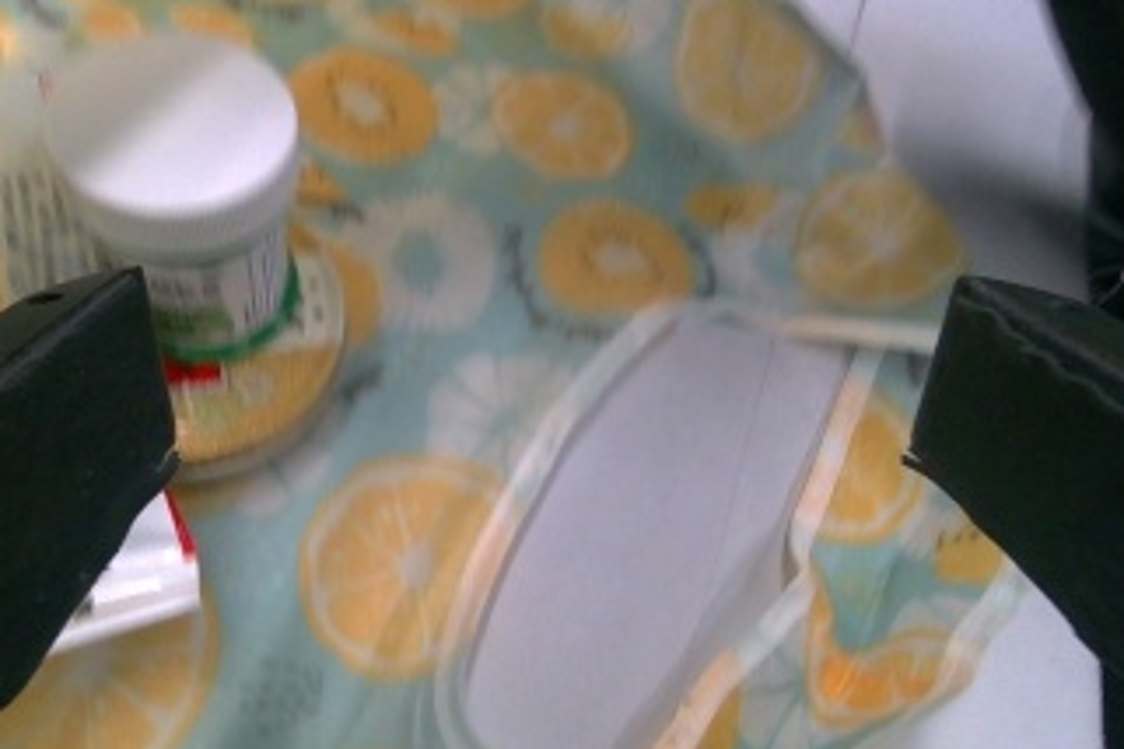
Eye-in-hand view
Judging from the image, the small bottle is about 62 millimetres long.
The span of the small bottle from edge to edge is 34 millimetres.
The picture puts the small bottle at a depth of 129 millimetres.
